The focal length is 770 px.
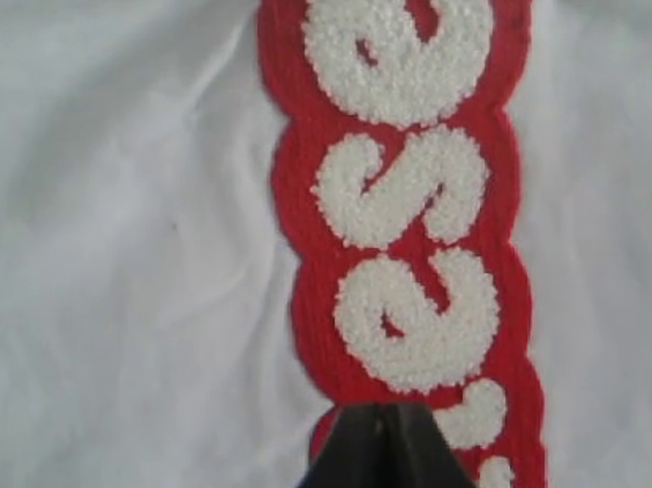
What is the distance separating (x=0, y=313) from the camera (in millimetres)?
180

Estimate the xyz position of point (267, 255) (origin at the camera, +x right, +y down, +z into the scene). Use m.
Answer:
(-0.014, 0.003, 0.189)

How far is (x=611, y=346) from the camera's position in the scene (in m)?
0.203

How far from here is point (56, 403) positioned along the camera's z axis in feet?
0.596

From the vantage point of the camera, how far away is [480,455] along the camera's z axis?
0.199 meters

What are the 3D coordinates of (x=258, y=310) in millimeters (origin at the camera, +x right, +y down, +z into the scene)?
(-16, 16, 189)

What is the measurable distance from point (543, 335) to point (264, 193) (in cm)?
8.2

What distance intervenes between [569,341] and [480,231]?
0.039 m

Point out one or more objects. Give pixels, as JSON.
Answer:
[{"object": "red band", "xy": [292, 195]}]

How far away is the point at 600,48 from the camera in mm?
196

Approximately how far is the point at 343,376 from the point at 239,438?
0.029 m

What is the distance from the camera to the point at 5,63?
18.0cm

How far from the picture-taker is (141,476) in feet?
0.603

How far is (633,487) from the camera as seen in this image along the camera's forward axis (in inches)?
8.14

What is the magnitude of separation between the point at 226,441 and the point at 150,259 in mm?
47
